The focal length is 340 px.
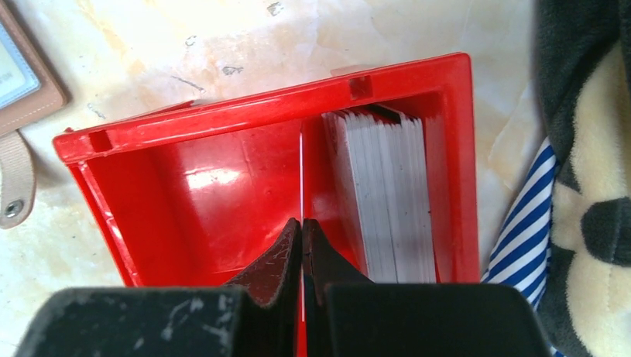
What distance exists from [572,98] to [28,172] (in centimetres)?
28.9

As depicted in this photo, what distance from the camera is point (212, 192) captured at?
202mm

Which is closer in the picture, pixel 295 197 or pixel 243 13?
pixel 243 13

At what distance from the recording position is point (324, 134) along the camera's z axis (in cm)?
18.2

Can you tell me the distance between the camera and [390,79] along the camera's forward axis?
0.106 m

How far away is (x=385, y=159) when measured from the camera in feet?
0.422

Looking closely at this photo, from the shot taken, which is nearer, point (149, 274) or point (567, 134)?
point (567, 134)

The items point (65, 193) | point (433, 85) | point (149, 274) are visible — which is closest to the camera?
point (433, 85)

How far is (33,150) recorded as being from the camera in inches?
7.69

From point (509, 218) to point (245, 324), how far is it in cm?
19.7

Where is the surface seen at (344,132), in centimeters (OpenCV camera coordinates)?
(1.1, -1.7, 12.6)

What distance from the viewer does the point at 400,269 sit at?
15.1 cm

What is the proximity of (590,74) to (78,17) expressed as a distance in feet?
0.814

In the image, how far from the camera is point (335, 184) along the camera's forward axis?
190 millimetres

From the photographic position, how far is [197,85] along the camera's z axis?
18.2 centimetres

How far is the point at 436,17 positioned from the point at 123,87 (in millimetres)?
171

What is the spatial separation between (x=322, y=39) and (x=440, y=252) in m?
0.119

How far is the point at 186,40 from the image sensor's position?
17.4 centimetres

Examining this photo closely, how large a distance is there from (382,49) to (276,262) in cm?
13.0

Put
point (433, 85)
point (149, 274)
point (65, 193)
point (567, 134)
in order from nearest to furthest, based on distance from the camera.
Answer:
point (433, 85)
point (567, 134)
point (149, 274)
point (65, 193)

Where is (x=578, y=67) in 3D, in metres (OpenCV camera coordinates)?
(0.119, -0.050, 0.151)

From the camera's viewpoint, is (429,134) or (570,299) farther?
(570,299)

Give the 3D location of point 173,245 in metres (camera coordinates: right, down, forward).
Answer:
(-0.085, 0.040, 0.199)
